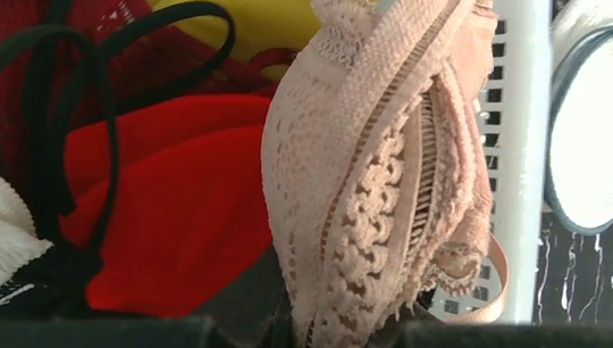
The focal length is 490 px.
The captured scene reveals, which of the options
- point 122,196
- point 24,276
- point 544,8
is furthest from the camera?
point 544,8

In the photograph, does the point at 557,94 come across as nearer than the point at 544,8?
No

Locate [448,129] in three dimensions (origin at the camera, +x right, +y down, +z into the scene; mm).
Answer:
(24, -7, 81)

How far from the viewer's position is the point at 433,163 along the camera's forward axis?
80mm

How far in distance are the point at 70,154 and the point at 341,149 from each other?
0.10 meters

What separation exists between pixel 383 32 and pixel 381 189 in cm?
2.5

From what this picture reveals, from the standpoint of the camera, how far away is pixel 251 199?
169 mm

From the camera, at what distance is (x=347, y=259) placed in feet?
0.24

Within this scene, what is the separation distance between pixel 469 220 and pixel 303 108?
3.7cm

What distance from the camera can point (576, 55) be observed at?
1.058 feet

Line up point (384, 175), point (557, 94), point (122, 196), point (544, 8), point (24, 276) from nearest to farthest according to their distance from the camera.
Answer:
point (384, 175) < point (24, 276) < point (122, 196) < point (544, 8) < point (557, 94)

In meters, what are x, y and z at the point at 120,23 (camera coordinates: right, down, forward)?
(-0.058, -0.047, 0.156)

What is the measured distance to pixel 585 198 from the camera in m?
0.38

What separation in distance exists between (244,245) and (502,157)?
125mm

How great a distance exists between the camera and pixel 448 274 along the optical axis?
3.74 inches

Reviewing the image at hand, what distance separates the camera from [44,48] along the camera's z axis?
13.7 cm

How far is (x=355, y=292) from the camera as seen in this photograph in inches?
2.94

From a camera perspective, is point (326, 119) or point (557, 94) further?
point (557, 94)

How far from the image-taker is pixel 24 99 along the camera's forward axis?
138 mm

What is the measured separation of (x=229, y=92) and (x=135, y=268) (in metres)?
0.07

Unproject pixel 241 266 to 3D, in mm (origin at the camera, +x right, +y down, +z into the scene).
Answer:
(-22, 32, 170)

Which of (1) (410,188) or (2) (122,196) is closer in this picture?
(1) (410,188)

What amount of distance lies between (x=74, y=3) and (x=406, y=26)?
0.12 metres
